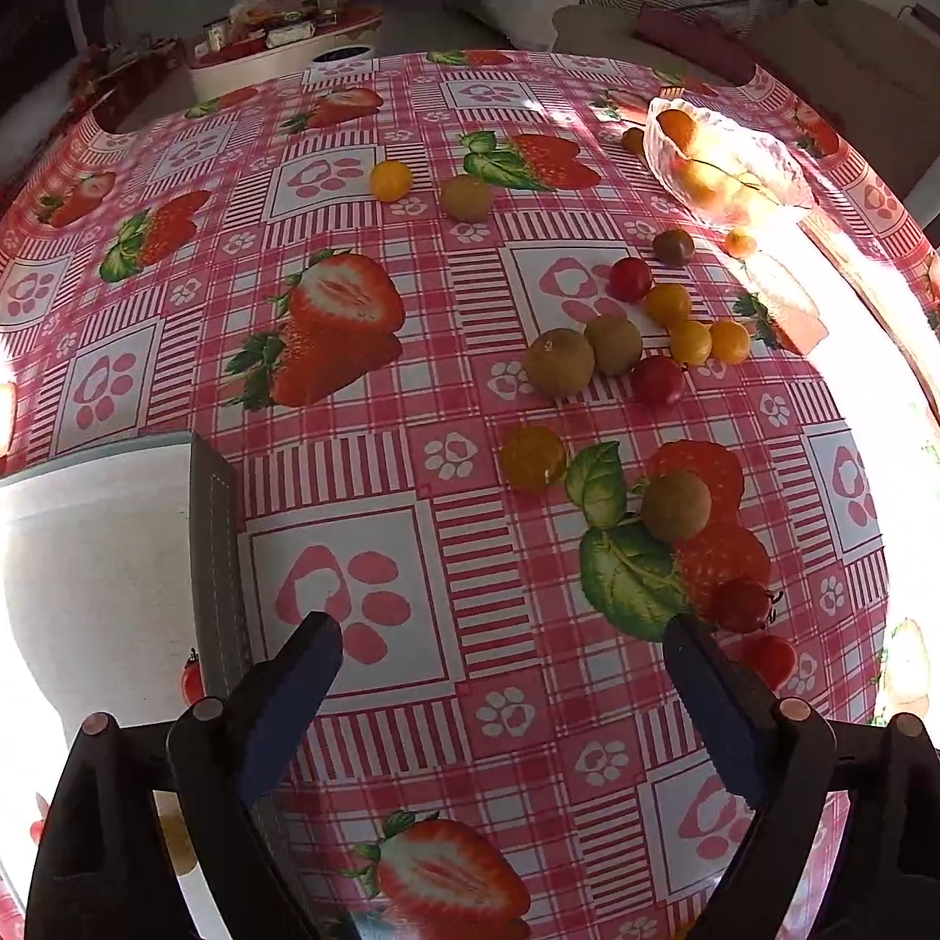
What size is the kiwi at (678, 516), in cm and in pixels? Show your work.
True size ≈ 2.5 cm
Endpoints: (663, 474), (688, 541)
Apparent size = √((688 − 663)² + (541 − 474)²) = 72 px
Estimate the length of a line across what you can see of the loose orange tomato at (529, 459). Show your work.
True size ≈ 2.5 cm
Endpoints: (506, 483), (555, 434)
Apparent size = √((555 − 506)² + (483 − 434)²) = 69 px
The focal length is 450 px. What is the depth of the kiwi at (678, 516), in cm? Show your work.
Distance from the camera = focal length × true size / apparent size = 450 × 2.5 / 72 = 15.6 cm
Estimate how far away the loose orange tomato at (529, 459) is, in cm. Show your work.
Distance from the camera = focal length × true size / apparent size = 450 × 2.5 / 69 = 16.3 cm
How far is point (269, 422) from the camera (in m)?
0.16
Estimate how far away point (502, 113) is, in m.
0.24
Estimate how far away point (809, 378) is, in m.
0.20
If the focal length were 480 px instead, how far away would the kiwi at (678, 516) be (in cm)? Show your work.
Distance from the camera = focal length × true size / apparent size = 480 × 2.5 / 72 = 16.7 cm
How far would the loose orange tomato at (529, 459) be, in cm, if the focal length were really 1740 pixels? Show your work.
Distance from the camera = focal length × true size / apparent size = 1740 × 2.5 / 69 = 63.0 cm
